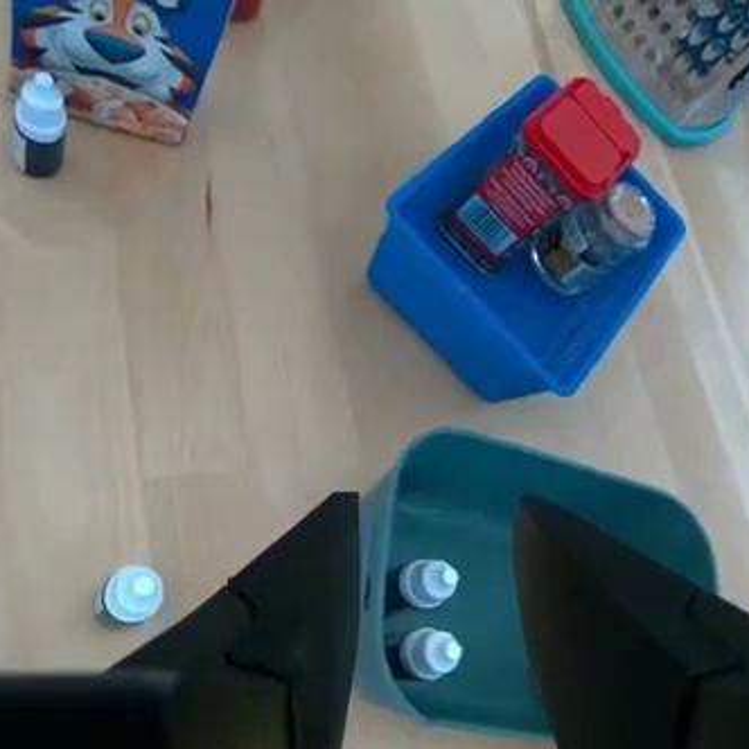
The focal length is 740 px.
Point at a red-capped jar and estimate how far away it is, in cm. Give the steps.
Pixel: (571, 154)
Endpoints: (468, 255), (617, 105)
Size in pixels = sqrt((617 - 468)**2 + (255 - 105)**2) = 211 px
Real size ~ 9.9 cm
Depth = focal length * real size / size in pixels = 740 * 9.9 / 211 = 34.7 cm
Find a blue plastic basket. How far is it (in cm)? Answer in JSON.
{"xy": [481, 337], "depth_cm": 31.9}
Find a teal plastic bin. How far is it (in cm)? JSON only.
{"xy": [436, 510], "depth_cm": 32.2}
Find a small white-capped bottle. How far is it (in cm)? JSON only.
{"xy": [41, 113], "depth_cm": 27.1}
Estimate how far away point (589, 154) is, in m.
0.328
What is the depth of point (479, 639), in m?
0.313
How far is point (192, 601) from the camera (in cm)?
27.0
